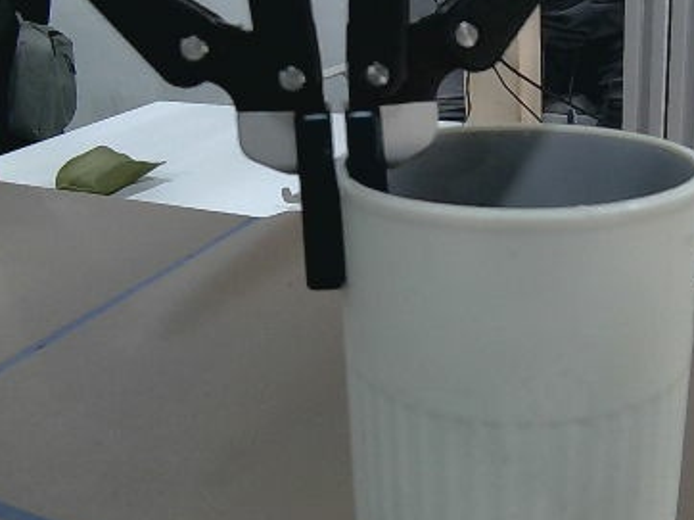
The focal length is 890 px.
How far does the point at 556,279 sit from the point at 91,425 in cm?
46.5

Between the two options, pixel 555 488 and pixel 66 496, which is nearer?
pixel 555 488

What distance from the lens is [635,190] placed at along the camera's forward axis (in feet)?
0.690

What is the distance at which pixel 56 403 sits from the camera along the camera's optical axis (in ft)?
1.953

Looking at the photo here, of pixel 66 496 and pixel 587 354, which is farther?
pixel 66 496

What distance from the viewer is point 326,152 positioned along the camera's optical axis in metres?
0.183

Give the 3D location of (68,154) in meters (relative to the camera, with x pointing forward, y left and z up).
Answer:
(1.509, 0.454, 0.174)

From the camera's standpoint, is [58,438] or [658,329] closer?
[658,329]

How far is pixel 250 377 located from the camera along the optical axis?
23.64 inches

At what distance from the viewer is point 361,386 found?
0.190 m

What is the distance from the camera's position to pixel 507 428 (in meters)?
0.169

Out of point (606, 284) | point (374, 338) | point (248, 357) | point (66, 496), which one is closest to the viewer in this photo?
point (606, 284)

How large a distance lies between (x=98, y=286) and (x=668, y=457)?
63.9cm

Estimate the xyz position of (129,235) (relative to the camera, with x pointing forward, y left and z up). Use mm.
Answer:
(863, 203, 24)

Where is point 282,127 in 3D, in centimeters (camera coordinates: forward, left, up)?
(18.2, 1.3, 2.7)

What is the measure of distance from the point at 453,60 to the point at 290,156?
0.039 metres

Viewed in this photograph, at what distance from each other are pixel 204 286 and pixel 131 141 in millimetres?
889

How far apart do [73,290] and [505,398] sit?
64.4 centimetres

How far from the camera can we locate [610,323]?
163 millimetres

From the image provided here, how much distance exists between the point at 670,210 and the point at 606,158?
5.8 centimetres

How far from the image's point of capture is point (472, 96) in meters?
1.347

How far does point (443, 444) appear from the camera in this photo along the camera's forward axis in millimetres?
175

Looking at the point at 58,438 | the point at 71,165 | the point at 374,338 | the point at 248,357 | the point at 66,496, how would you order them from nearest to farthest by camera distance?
the point at 374,338, the point at 66,496, the point at 58,438, the point at 248,357, the point at 71,165
